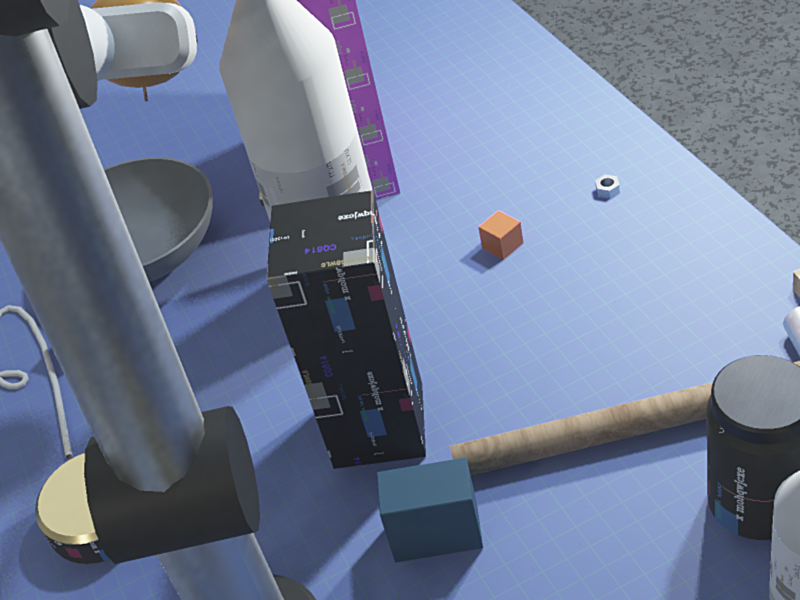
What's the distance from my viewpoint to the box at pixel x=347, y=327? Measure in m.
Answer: 0.83 metres.
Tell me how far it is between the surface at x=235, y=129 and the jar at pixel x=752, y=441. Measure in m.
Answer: 0.69 metres.
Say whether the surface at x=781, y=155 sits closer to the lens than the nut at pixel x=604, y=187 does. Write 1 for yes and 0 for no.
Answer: 0
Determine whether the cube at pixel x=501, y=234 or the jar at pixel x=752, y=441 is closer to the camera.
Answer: The jar.
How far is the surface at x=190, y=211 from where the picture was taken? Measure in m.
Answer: 1.17 metres.
